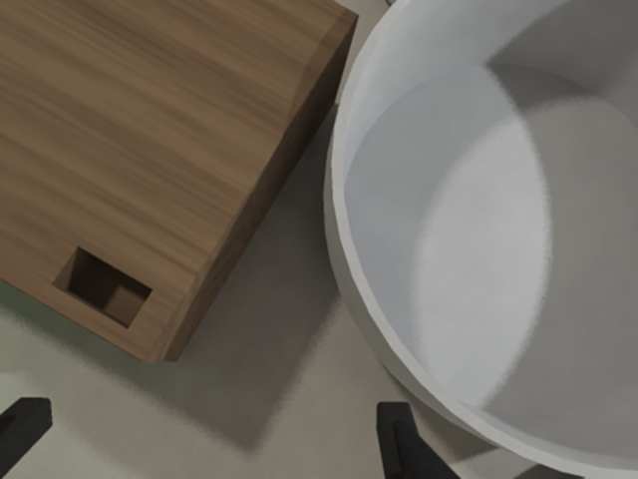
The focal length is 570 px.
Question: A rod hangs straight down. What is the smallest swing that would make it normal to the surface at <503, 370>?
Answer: 0 degrees

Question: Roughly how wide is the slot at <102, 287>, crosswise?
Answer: 13 millimeters

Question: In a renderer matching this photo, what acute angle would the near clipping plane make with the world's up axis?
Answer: 77 degrees

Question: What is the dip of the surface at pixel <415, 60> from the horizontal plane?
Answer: 78 degrees

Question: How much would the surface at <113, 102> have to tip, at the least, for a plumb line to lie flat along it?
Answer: 90 degrees

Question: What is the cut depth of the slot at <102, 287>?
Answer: 19 millimeters

